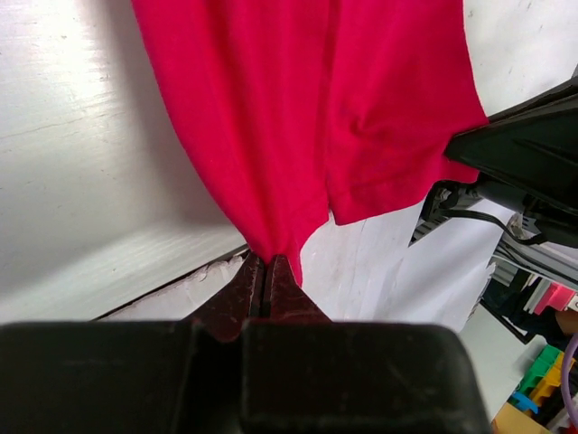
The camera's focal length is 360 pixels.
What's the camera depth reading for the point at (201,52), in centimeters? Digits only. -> 13.4
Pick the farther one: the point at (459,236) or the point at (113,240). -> point at (459,236)
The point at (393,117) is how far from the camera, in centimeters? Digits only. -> 21.3
